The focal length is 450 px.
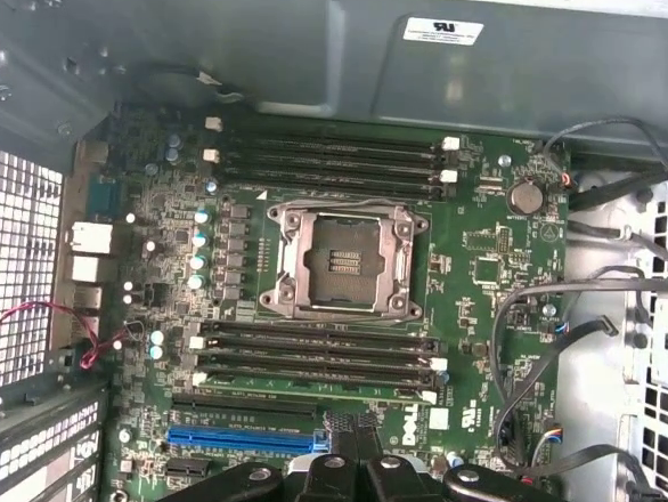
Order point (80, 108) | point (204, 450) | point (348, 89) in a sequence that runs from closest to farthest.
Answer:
point (80, 108), point (348, 89), point (204, 450)

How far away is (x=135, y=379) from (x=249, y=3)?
0.227 meters

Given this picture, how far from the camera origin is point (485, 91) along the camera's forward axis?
0.241m

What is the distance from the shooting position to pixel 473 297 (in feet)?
0.948

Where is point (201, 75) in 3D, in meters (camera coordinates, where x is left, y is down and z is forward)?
(0.073, -0.097, 0.249)

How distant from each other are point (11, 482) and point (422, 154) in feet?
0.905

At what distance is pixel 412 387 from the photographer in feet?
0.910

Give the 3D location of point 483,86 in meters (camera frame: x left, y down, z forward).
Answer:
(-0.078, -0.086, 0.235)

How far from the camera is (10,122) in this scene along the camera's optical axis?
19.7cm

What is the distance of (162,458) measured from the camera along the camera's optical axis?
0.916 ft

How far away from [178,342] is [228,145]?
13.0 centimetres

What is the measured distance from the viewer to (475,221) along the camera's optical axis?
0.959 ft

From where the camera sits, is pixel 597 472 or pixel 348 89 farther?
pixel 597 472

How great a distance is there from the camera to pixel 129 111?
0.292 m

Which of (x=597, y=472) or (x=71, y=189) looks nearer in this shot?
(x=71, y=189)

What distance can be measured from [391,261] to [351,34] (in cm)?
13.7

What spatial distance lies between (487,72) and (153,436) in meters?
0.285

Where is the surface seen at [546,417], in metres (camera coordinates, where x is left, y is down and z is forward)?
(-0.136, 0.106, 0.282)

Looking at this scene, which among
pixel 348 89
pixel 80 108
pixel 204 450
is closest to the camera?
pixel 80 108

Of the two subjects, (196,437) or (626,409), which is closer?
(196,437)

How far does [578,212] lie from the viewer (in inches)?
12.20

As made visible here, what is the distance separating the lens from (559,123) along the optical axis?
27.3 centimetres

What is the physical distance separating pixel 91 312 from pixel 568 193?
31.2 cm
